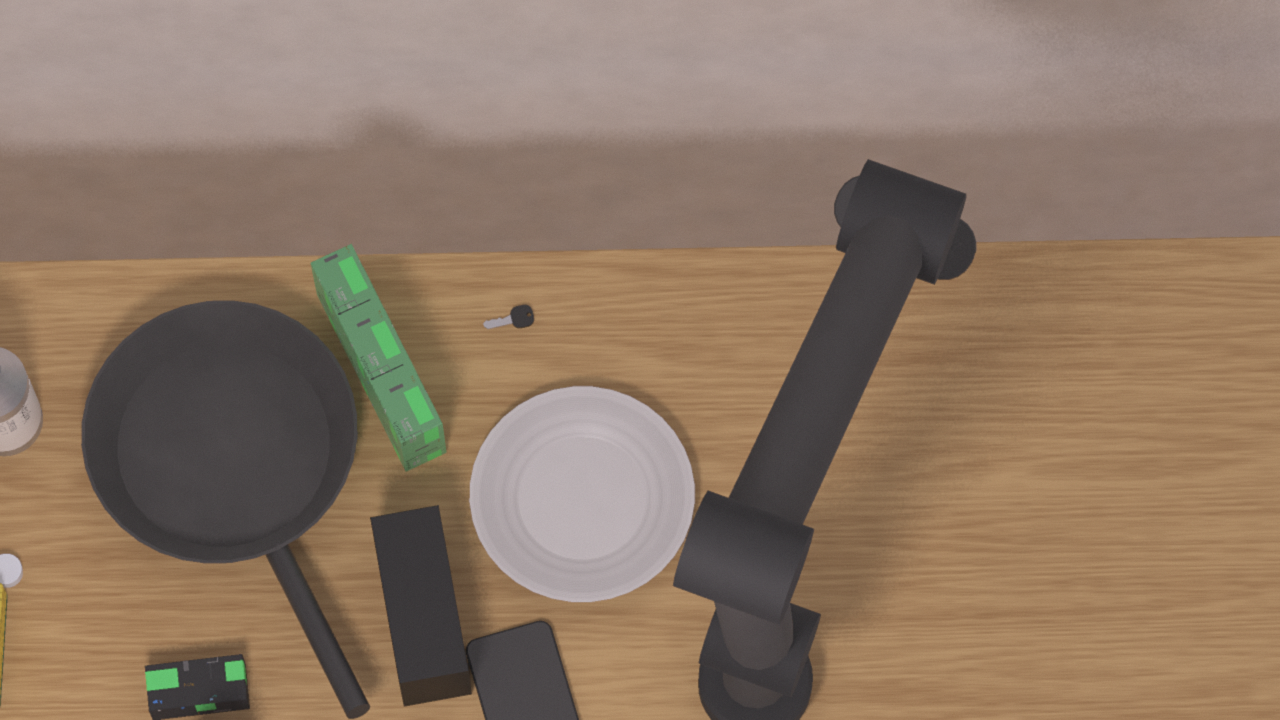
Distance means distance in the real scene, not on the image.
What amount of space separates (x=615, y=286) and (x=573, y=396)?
115 millimetres

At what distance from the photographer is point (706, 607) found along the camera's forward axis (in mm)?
3813

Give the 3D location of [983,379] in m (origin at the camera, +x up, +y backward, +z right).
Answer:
(-0.017, -3.879, 0.303)

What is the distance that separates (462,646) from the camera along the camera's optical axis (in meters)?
3.715

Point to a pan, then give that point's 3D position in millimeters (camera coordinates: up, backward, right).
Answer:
(227, 447), at (-77, -3854, -361)

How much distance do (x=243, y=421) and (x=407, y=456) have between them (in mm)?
157

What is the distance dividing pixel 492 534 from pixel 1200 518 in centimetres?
61.8

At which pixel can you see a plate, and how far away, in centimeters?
(582, 494), 384.1 centimeters

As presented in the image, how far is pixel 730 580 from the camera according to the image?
3.129 meters

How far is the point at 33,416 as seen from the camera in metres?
3.818

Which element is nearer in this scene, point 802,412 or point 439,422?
point 802,412

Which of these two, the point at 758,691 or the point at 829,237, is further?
the point at 829,237

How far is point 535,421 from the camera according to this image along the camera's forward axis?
12.641 ft

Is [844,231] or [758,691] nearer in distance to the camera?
[844,231]

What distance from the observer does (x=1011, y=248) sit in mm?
3918

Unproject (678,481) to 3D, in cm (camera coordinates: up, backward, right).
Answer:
(-10.6, -383.4, 3.4)

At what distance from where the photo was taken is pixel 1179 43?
3974 mm

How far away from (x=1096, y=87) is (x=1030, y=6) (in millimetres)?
210

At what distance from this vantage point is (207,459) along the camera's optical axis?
12.633ft
